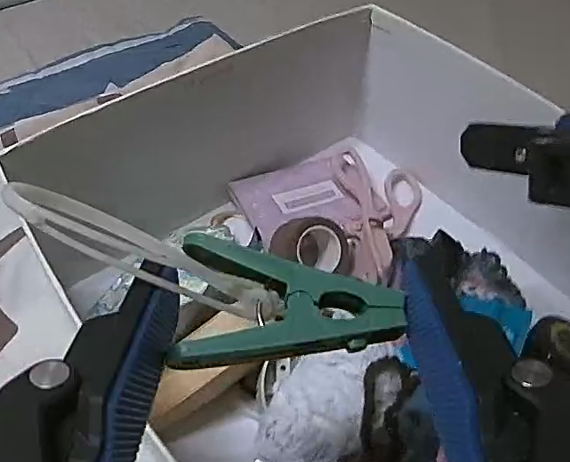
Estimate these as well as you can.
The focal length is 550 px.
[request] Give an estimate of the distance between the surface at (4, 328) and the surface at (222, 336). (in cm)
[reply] 24.2
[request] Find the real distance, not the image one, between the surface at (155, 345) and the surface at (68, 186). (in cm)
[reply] 19.5
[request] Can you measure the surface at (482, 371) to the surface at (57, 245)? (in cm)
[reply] 26.0
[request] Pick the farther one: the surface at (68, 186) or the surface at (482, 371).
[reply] surface at (68, 186)
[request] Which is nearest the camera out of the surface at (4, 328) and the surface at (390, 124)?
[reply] surface at (4, 328)
